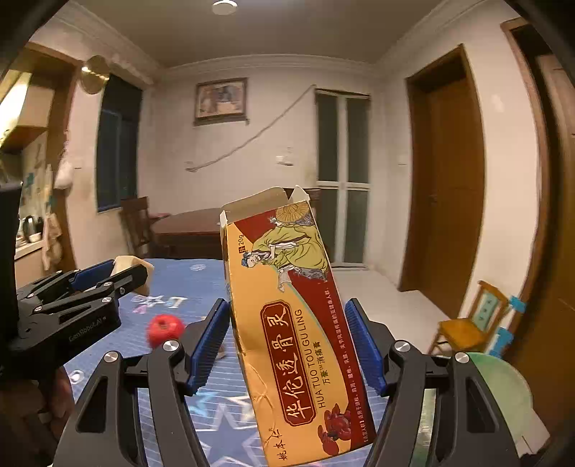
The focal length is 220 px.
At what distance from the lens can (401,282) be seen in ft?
6.583

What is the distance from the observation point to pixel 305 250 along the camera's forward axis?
124 millimetres

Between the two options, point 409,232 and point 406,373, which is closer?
point 406,373

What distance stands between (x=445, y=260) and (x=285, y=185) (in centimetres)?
174.9

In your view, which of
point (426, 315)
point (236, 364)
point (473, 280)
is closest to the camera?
point (236, 364)

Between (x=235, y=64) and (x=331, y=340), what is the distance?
2.804 m

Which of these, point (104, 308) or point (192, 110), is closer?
point (104, 308)

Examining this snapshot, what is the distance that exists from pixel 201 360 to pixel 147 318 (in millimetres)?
468

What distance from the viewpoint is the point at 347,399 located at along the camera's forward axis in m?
0.079

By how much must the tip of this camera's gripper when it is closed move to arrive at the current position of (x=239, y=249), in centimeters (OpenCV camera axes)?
(-3.0, -3.3, 0.1)

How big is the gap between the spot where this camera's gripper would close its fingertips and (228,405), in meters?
0.233

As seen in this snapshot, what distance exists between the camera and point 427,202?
69.73 inches

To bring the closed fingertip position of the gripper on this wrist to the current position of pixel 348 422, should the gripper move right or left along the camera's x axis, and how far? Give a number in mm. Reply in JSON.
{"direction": "right", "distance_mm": 27}

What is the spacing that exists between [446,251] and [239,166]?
2185 mm

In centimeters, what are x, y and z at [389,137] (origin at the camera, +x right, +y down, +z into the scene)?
(115.3, -120.9, 208.6)

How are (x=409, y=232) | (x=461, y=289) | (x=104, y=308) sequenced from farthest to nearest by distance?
(x=409, y=232)
(x=461, y=289)
(x=104, y=308)

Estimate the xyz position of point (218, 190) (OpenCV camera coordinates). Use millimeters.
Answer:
(-739, -580, 2272)

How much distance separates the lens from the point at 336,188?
2.401 metres

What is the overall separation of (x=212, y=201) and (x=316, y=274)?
2382 millimetres

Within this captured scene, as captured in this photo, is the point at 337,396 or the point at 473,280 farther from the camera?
the point at 473,280

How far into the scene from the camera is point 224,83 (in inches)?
75.02

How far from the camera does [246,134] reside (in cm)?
212.2

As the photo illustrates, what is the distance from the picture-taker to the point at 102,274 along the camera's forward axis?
0.170m

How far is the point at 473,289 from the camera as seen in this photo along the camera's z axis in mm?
1015

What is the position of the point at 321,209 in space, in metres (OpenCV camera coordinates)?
(0.386, -0.398, 2.460)

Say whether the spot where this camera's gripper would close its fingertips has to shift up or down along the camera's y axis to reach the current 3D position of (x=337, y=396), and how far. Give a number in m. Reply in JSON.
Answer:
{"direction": "down", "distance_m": 0.032}

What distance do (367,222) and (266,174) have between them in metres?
1.292
